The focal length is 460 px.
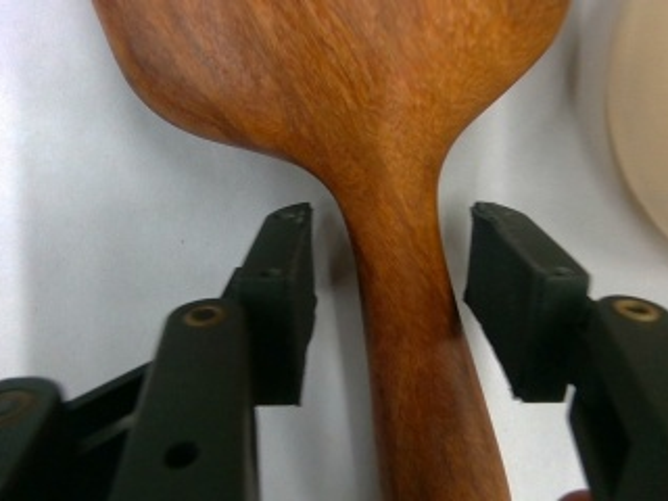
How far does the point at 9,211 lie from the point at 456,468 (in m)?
0.11

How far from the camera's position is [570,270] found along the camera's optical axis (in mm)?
69

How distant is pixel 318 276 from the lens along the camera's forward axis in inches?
4.50

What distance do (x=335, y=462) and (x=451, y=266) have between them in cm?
6.0

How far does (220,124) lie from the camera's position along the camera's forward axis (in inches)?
3.02

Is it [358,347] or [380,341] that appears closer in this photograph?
[380,341]

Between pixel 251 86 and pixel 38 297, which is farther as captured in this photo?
pixel 38 297

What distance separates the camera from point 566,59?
11.2 cm

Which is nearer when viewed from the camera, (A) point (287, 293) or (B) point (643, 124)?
(A) point (287, 293)

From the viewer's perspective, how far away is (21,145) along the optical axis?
0.11 meters

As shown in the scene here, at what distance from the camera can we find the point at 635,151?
100mm

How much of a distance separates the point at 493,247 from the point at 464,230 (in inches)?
1.28

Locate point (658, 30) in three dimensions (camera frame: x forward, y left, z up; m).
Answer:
(0.088, -0.066, 0.045)

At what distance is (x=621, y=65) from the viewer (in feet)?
0.32

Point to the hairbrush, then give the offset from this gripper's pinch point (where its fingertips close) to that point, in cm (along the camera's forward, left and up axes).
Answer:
(378, 126), offset (-3.5, 0.8, 2.8)

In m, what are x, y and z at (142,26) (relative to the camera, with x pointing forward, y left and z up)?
(0.073, 0.030, 0.035)

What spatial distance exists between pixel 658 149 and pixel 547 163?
1.01 inches

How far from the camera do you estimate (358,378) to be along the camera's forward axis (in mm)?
117
